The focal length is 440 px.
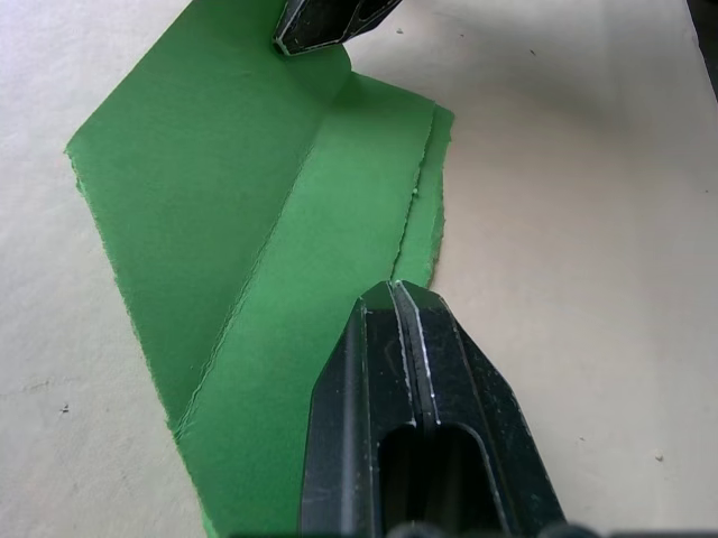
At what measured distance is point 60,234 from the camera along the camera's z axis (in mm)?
97

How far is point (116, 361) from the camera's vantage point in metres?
0.086

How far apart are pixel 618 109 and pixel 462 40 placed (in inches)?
2.52

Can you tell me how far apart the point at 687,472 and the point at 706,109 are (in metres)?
0.146

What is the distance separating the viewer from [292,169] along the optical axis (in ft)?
0.375

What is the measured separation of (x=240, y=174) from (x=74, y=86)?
0.195 feet

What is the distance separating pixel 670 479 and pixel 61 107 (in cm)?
17.7

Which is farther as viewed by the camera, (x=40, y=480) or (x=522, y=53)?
(x=522, y=53)

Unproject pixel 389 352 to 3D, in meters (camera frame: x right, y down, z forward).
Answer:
(0.005, 0.013, 0.066)

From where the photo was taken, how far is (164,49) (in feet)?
0.328

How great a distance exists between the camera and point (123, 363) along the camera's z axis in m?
0.086

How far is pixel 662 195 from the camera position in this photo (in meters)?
0.148

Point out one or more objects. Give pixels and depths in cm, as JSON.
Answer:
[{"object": "sheet", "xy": [223, 203], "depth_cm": 9.9}]

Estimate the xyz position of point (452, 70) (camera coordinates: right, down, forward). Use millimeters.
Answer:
(33, -70, 156)

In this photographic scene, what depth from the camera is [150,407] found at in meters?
0.083

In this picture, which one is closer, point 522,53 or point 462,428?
point 462,428

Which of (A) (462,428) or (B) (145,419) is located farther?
(B) (145,419)

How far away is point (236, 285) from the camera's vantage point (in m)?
0.094
